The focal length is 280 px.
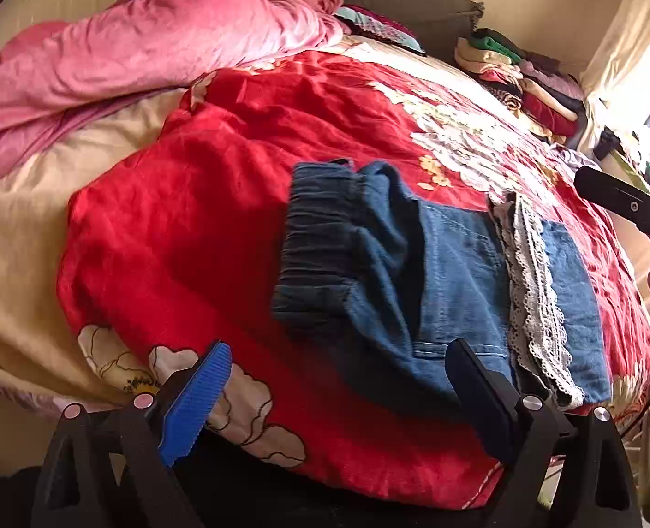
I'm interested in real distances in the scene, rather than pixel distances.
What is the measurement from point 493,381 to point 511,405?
12 mm

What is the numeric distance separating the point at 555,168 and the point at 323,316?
0.760 meters

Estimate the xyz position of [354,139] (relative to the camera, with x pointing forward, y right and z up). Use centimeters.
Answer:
(29.3, 3.2, 13.8)

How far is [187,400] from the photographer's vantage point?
0.071 metres

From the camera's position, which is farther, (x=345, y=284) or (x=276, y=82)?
(x=276, y=82)

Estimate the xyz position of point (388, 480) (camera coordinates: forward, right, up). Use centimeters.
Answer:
(11.0, 3.1, -10.9)

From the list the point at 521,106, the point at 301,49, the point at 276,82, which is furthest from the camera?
the point at 521,106

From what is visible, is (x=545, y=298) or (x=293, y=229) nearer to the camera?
(x=293, y=229)

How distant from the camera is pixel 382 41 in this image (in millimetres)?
1235

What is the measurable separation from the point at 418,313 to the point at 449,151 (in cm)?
28.5

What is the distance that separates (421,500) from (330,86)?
1.351ft

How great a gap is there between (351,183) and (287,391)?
110 mm

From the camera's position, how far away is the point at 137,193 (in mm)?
168

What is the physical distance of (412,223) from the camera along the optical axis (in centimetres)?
15.1

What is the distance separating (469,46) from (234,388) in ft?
7.258

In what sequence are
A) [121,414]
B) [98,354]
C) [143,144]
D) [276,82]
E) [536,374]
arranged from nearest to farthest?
[121,414] → [98,354] → [536,374] → [143,144] → [276,82]

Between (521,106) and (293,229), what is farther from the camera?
(521,106)

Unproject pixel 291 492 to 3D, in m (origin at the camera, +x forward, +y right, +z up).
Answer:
(0.102, -0.017, -0.108)

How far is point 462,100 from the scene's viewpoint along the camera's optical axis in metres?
0.605

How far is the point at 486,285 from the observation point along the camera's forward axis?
0.602 feet

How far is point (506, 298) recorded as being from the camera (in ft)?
0.610

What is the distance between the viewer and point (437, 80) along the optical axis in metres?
0.724

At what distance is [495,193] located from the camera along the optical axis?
297mm
